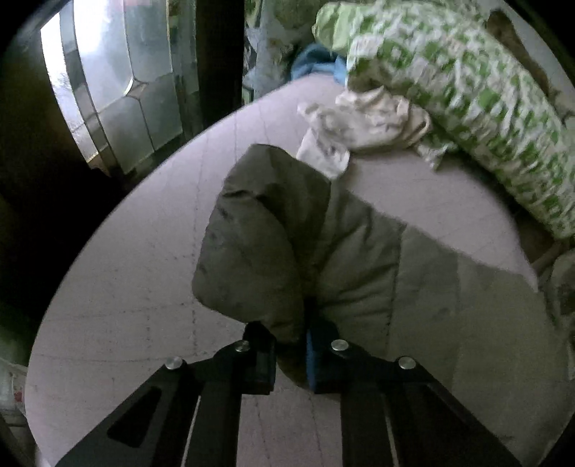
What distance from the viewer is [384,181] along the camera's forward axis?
212mm

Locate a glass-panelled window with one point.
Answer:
(119,83)

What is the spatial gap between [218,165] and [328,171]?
0.345ft

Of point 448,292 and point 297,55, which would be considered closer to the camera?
point 448,292

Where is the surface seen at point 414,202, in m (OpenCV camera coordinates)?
(0.138, -0.046, 0.206)

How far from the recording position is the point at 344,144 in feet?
0.691

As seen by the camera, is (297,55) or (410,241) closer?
(410,241)

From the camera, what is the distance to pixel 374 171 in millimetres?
216

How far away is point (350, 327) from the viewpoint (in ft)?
0.427

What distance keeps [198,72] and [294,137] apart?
45.8 cm

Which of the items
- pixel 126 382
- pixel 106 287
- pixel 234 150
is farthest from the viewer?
pixel 234 150

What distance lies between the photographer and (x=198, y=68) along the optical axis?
407 mm

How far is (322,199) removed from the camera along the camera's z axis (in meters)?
0.148

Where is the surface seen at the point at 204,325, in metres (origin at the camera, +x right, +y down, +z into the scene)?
(-0.055, 0.053, 0.135)

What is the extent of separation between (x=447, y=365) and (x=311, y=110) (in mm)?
279

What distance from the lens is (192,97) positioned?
0.471 meters

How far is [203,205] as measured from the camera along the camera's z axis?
0.576ft

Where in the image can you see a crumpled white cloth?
(363, 125)

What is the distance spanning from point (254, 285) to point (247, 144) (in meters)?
0.171
